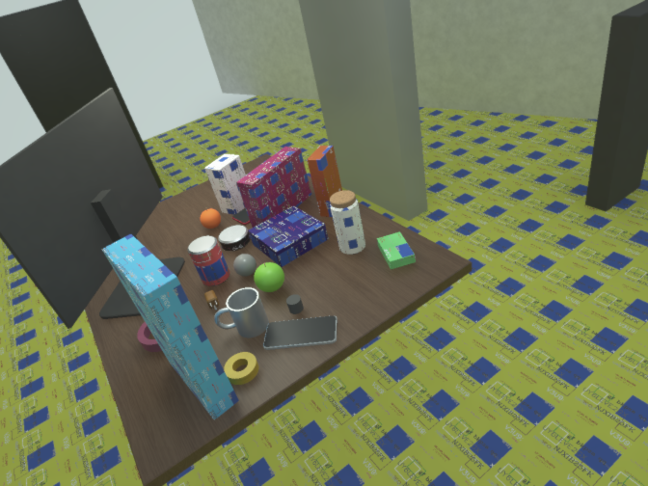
How far into the scene is the cylinder at <294, 304>, counting from the camera? (in m) -> about 1.00 m
If you measured from the camera, would the can at <208, 260> or the spot at <600, 437> be closer? -> the can at <208, 260>
Which is closest to the camera between the box at <395, 250> and the spot at <206, 364>? -> the spot at <206, 364>
The spot at <328, 474> vs the spot at <216, 222>: is the first one nearer the camera? -> nope
